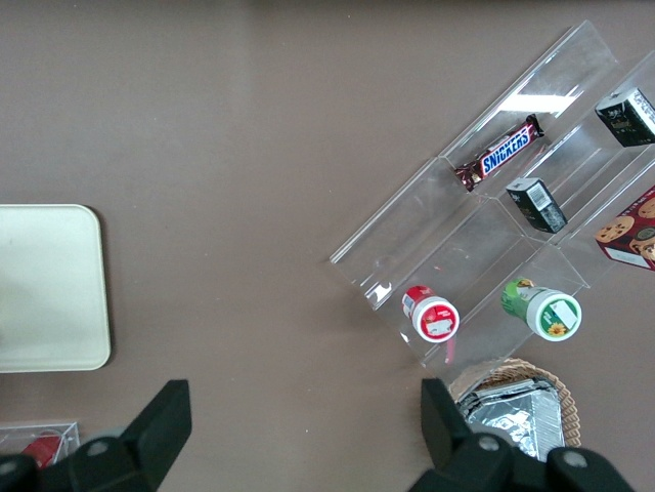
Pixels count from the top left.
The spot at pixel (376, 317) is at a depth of 64.4 centimetres.
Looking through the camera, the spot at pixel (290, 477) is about 67.8 centimetres away.
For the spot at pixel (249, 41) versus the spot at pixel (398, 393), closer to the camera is the spot at pixel (249, 41).
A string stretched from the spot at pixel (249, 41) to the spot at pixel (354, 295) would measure 40.2 centimetres.
